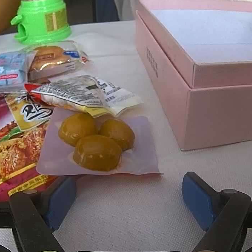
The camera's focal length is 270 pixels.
In this image, the cooked dish located at 2,151 is behind the cloth-covered desk located at 127,222 by roughly three centimetres.
The depth of the wrapped bun located at 55,58 is twenty-seven centimetres.
The depth at the point at 13,62 is twenty-four centimetres.
The distance from the camera to the point at 167,249 is thirteen centimetres.
